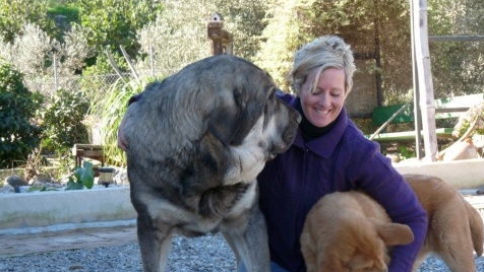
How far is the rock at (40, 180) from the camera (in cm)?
1059.4
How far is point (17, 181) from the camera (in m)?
9.281
